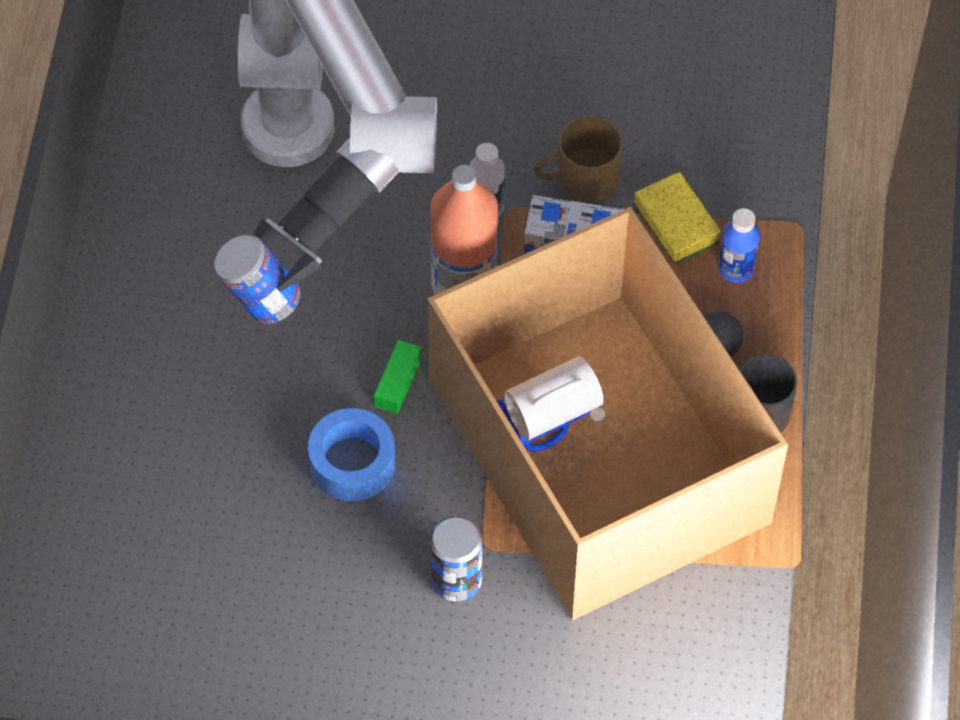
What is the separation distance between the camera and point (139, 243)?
161.46 inches

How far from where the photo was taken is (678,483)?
391.2 centimetres

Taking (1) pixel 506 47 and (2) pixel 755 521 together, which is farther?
(1) pixel 506 47

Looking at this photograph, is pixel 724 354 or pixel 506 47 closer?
pixel 724 354

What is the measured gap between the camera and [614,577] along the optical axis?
3.768 m

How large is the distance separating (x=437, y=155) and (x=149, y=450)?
0.608 meters

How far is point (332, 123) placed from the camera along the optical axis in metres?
4.165

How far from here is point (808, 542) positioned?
4.564 metres

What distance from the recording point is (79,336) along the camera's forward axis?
402.6 centimetres

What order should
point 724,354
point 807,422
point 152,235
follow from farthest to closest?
point 807,422
point 152,235
point 724,354

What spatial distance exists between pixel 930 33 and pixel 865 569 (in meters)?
0.817

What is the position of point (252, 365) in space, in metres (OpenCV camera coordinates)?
(-0.309, 0.007, 4.005)

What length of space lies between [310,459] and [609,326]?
46.2 centimetres

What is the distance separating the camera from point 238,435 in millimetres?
3951

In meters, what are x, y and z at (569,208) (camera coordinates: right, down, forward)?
(0.122, -0.207, 4.038)

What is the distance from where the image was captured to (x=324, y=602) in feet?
12.565

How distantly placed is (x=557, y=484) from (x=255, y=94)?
739mm
